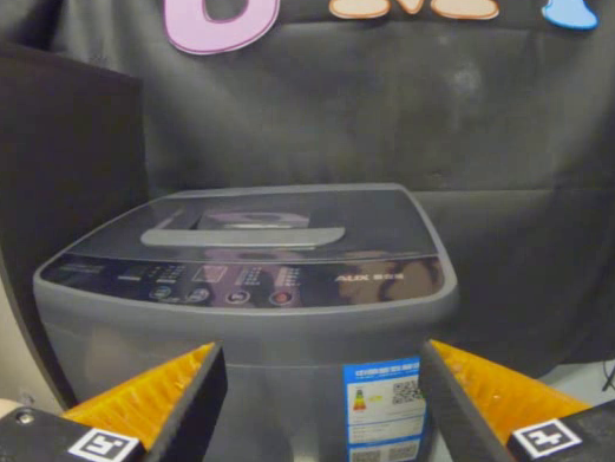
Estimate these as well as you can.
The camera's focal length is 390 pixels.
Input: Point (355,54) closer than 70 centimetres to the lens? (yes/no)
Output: yes
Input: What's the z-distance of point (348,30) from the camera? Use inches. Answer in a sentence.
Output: The depth of point (348,30) is 18.3 inches.
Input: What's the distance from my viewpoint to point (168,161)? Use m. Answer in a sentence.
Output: The z-distance from the camera to point (168,161) is 0.565 metres.
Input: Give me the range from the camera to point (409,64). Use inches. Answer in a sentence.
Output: From the lens, point (409,64) is about 18.4 inches away.
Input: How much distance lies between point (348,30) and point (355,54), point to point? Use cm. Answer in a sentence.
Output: The distance from point (348,30) to point (355,54) is 4.4 centimetres.
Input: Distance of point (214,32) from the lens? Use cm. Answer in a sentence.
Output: From the viewpoint of this photo, point (214,32) is 49.6 centimetres away.
